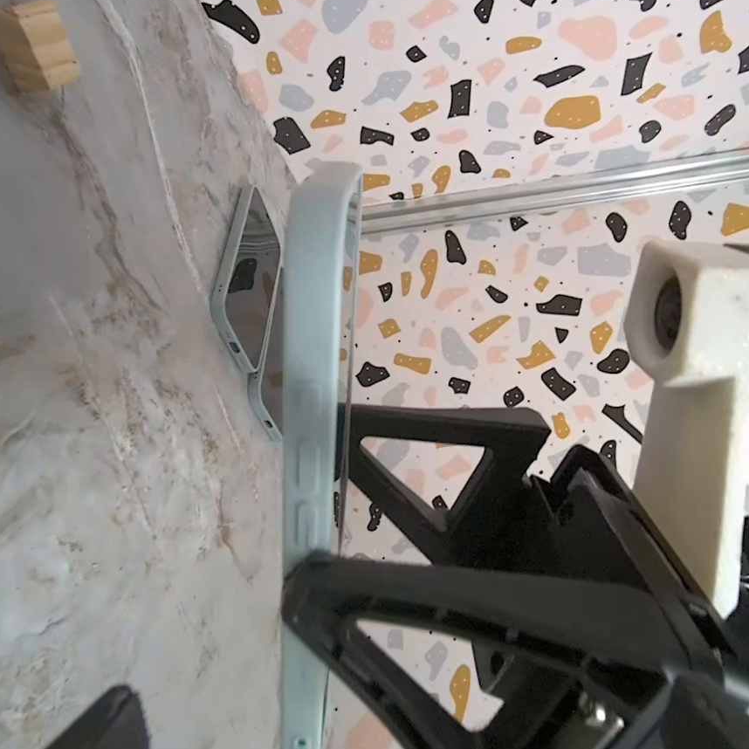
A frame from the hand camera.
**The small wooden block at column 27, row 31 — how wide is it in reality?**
2.9 centimetres.

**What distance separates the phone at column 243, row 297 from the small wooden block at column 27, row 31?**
22.7 centimetres.

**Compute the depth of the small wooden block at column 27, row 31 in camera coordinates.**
24.2 centimetres.

